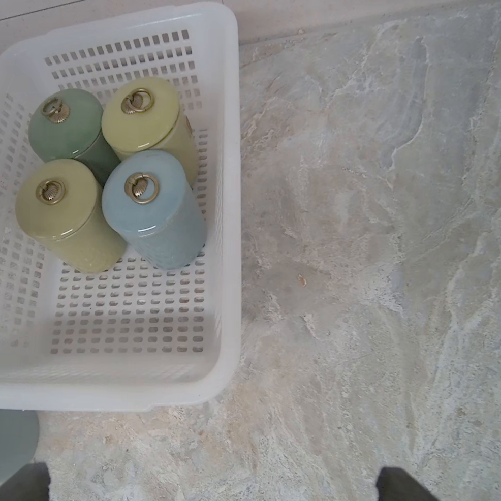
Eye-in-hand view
Select the object that is smaller in real life: the white basket at (40, 336) or the yellow-green canister at (58, 200). The yellow-green canister.
Pick the yellow-green canister at (58, 200) as your reference: is the blue canister at (152, 211) to the left or to the right in the frame? Right.
Horizontally in the photo, is the path from the blue canister at (152, 211) to the white basket at (40, 336) to the right or to the left? Left.
Starting from the blue canister at (152, 211), which way in the image do you go to reach the white basket at (40, 336): up or down? Down.
The white basket at (40, 336) won't move. To reach it, does the yellow-green canister at (58, 200) go up or down in the image? Down.
